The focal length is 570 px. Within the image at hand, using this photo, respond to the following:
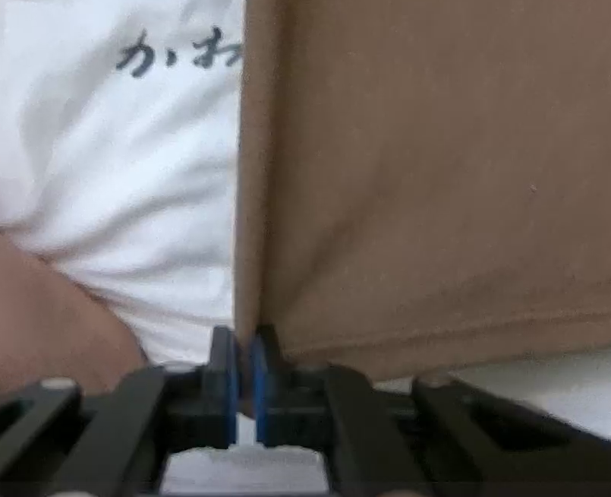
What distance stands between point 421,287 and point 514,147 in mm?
56

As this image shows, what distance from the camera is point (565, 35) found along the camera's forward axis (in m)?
0.17

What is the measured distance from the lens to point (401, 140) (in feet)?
0.55

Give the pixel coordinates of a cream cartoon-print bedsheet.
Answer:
[62,144]

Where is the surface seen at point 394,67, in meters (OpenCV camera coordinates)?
(0.028, -0.055, 0.164)

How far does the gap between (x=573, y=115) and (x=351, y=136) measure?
83 millimetres

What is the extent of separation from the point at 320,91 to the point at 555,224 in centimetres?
9.5

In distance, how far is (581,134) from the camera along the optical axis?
0.18m

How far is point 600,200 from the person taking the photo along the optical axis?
7.23 inches

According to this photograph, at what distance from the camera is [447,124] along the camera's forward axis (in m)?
0.17

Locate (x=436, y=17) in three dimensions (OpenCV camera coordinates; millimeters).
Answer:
(43, -73, 165)

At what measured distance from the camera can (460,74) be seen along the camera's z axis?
0.553 ft

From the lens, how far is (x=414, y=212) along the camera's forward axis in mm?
172

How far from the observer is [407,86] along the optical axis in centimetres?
16.6

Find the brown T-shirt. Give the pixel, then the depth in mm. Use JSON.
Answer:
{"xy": [530, 69], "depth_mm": 172}
